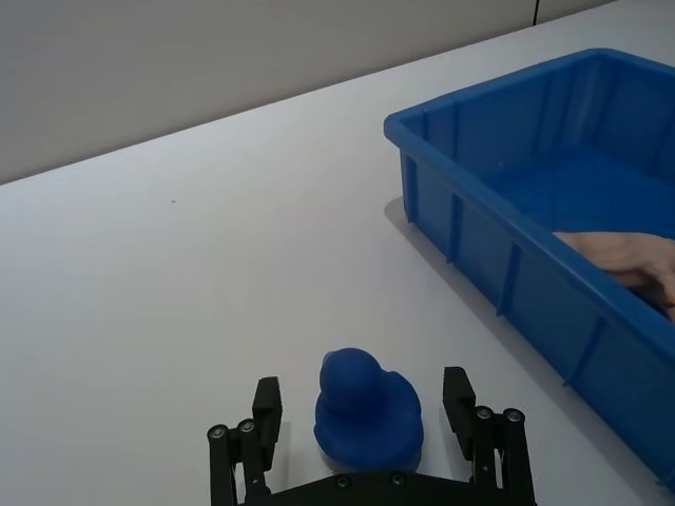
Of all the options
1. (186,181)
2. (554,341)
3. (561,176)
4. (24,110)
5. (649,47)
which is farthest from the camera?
(649,47)

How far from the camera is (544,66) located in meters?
0.27

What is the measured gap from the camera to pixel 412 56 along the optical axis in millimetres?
510

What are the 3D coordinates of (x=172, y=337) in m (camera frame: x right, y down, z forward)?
(-0.094, 0.051, 0.234)

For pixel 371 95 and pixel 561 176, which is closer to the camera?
pixel 561 176

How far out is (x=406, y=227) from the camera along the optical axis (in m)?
0.28

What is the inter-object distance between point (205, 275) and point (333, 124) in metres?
0.21

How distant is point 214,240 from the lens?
0.29m

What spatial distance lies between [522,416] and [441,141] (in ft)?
0.56

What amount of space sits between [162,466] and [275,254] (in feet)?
0.45

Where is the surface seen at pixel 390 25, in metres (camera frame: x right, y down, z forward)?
(0.059, -0.254, 0.475)

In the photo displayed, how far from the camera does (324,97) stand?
0.45 m

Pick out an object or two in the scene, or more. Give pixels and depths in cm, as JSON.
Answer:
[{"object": "blue duck", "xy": [366, 412], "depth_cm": 15.3}]

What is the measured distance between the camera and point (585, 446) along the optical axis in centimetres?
16.7

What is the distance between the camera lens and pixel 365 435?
154 mm

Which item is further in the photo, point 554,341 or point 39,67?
point 39,67

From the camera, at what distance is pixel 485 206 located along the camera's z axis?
178 millimetres

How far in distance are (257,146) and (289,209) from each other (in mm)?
109
